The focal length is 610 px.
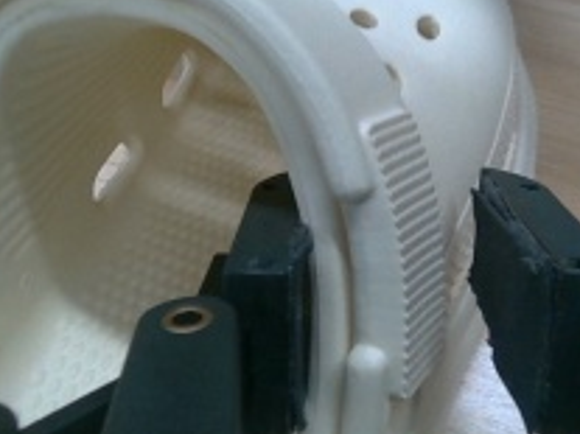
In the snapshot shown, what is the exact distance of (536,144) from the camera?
0.18 m

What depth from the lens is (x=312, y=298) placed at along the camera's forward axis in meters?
0.08

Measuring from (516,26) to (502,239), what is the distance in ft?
0.50

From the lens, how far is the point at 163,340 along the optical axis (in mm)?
68

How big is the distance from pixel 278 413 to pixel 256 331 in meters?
0.01

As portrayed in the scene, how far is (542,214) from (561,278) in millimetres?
16

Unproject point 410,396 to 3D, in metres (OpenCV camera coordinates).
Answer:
(0.017, 0.024, 0.083)

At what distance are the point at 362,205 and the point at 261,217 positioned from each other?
16 mm

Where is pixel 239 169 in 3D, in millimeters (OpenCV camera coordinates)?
(-15, -15, 191)

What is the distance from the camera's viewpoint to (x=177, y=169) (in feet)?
0.63

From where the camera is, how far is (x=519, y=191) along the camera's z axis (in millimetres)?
91

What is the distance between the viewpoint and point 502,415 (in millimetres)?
144

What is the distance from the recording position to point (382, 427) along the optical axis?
0.08 metres

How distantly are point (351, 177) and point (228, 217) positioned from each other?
0.11 meters

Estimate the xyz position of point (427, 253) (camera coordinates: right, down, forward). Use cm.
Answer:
(1.9, 0.5, 8.3)

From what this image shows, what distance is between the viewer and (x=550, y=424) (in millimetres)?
76

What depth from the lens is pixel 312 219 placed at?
0.08m
